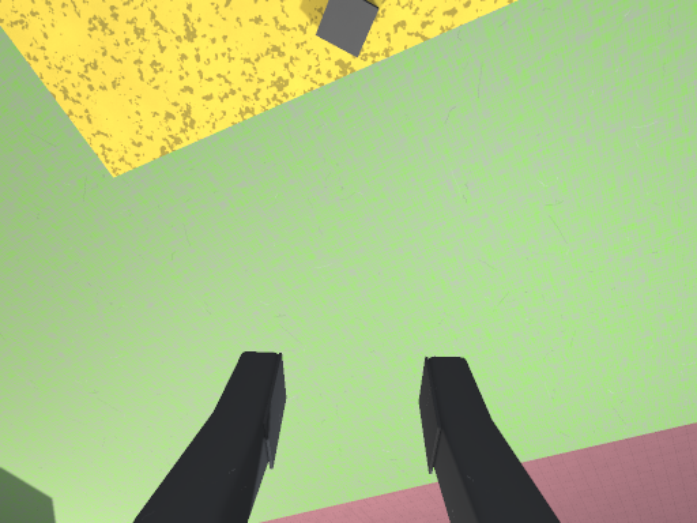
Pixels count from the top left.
Operator: hey which is further back, the point at <462, 343> or the cube located at <347, 23>
A) the cube located at <347, 23>
B) the point at <462, 343>
Robot: B) the point at <462, 343>
Operator: For this image, is the camera closer to the point at <611, 493> or not, when compared with the point at <183, 448>?
A) No
B) Yes
Robot: A) No
Operator: Compared with the point at <74, 195>, is the point at <181, 386> farther from the camera?
A) No
B) Yes
Robot: B) Yes
Operator: Estimate depth: the point at <590, 371>.
A) 1178 mm
B) 725 mm
C) 446 mm
D) 1914 mm
Robot: C) 446 mm
Operator: Distance of the point at <625, 477> from the lens?
A) 1855 mm
B) 562 mm
C) 1021 mm
Robot: A) 1855 mm
